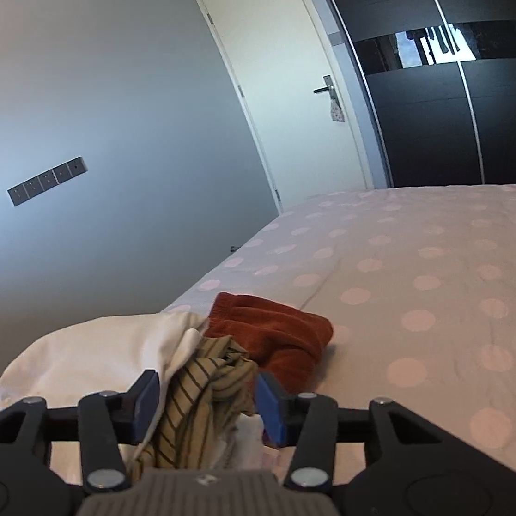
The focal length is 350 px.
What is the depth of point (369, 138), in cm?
204.7
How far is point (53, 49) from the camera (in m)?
1.413
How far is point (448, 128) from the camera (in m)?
1.656
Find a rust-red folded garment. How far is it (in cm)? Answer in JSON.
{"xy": [275, 336], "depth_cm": 55.0}
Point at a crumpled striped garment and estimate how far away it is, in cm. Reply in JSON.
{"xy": [210, 392], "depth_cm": 27.5}
